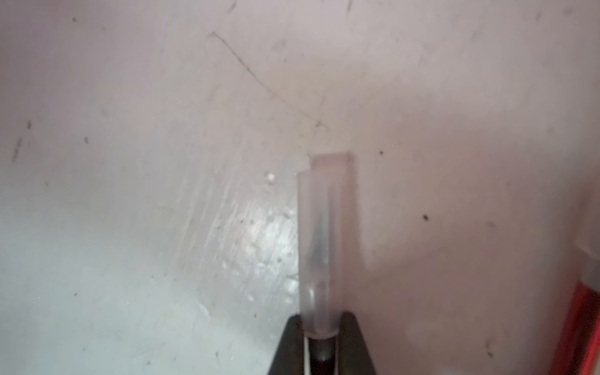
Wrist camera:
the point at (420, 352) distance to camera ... 3.9 in
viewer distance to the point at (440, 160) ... 3.3 in
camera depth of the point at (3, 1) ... 4.5 in
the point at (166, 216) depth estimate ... 4.5 in
